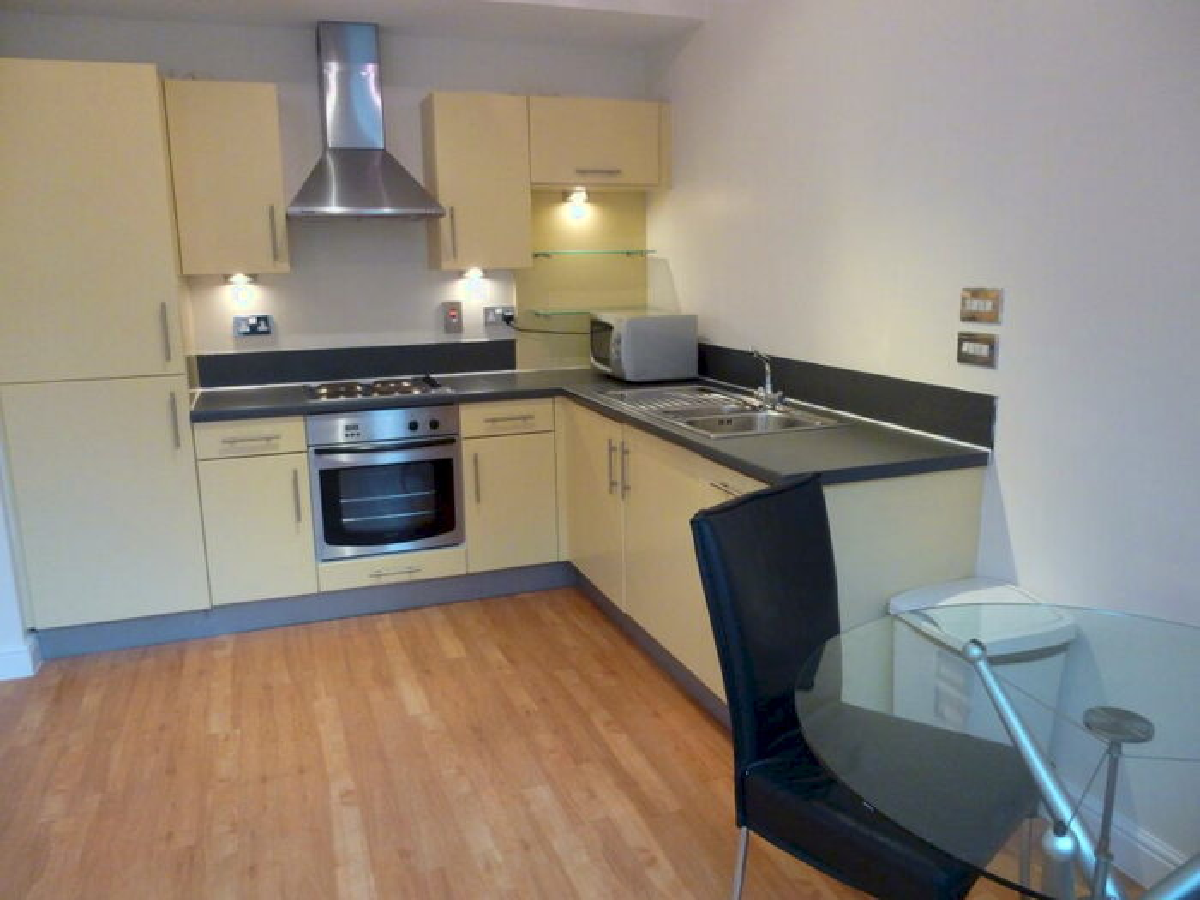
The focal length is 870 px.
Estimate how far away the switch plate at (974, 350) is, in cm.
237.6
